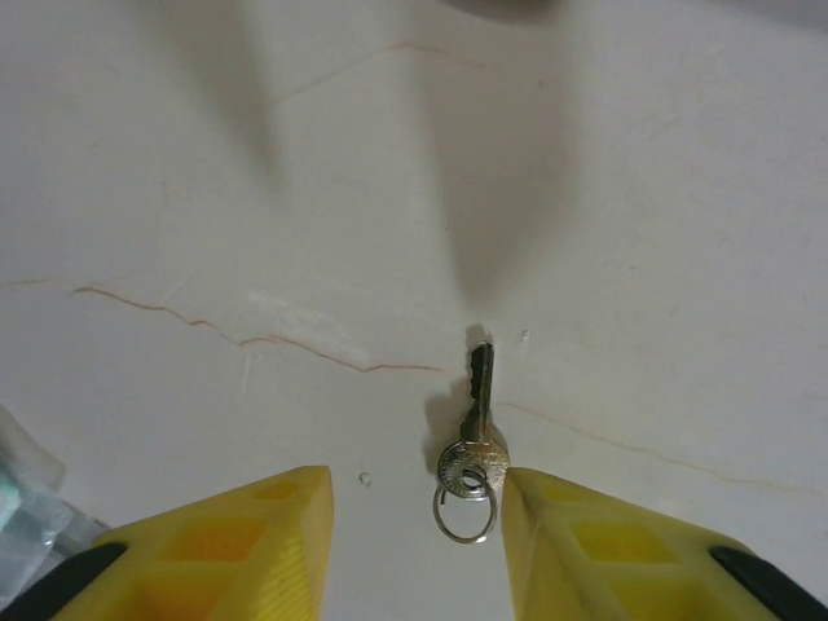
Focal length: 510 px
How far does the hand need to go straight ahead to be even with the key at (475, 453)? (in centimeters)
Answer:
1.5
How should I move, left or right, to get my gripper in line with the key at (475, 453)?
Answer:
right
